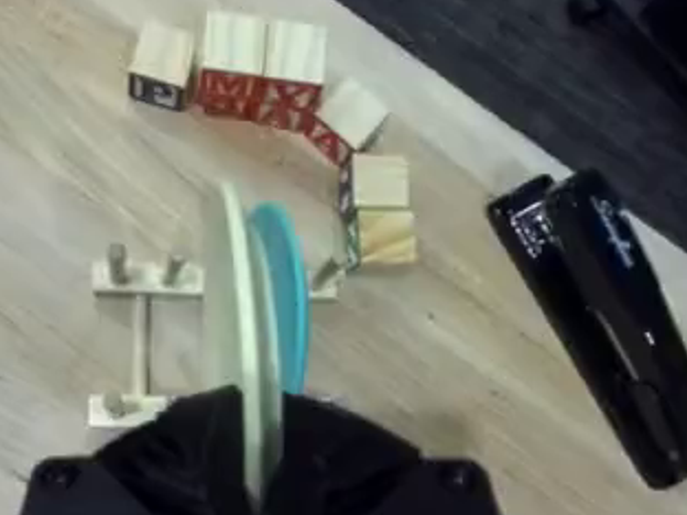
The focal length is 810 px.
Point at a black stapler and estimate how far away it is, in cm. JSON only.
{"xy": [613, 322], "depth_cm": 41.6}
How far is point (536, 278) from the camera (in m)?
0.444
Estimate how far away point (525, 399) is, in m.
0.444
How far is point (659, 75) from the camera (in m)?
1.457
